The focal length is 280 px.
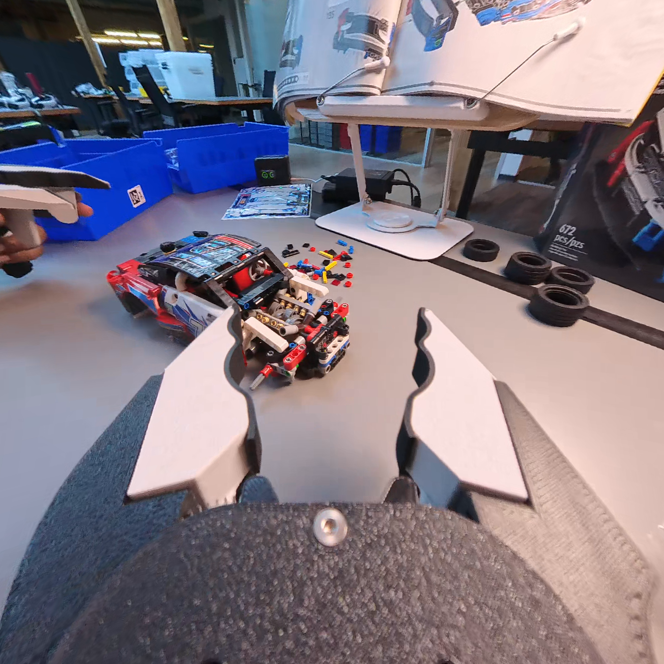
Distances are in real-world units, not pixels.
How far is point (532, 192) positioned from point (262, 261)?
3559 millimetres

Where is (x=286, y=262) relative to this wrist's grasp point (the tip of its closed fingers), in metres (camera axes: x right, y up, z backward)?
(-0.061, 0.079, -0.220)

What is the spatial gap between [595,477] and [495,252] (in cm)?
27.9

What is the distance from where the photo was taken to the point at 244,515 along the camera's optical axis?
0.167 feet

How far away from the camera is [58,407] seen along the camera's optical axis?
8.38 inches

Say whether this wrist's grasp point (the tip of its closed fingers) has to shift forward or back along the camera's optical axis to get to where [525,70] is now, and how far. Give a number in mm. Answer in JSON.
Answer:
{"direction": "forward", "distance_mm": 106}

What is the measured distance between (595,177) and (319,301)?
0.34 m

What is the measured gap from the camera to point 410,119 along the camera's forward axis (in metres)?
0.33

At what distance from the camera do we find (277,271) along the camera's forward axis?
0.26 meters

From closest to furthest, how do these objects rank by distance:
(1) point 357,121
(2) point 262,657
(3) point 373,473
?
(2) point 262,657, (3) point 373,473, (1) point 357,121

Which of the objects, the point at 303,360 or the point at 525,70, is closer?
the point at 303,360

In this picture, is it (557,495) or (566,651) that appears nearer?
(566,651)

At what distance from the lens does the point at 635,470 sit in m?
0.17

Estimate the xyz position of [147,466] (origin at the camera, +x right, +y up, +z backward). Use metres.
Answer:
(-0.042, -0.030, -0.063)

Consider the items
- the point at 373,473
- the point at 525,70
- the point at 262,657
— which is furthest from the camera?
the point at 525,70

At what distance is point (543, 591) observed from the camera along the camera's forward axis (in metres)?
0.04

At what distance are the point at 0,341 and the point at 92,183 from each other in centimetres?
19.6

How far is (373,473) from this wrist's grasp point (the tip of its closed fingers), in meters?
0.11

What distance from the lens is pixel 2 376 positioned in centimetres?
23.7

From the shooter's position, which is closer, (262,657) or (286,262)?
(262,657)

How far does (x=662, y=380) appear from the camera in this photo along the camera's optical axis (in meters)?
0.22

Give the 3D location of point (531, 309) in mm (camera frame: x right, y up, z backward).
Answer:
(203, 23, -284)

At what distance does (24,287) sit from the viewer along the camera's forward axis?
34.4cm

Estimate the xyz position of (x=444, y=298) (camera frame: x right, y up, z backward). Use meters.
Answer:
(0.125, 0.037, -0.309)

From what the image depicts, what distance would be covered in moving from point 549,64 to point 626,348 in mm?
265

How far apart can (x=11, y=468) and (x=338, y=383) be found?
0.725 feet

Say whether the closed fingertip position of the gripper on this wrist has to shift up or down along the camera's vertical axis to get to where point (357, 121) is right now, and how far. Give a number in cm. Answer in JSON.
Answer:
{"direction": "up", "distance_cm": 26.3}
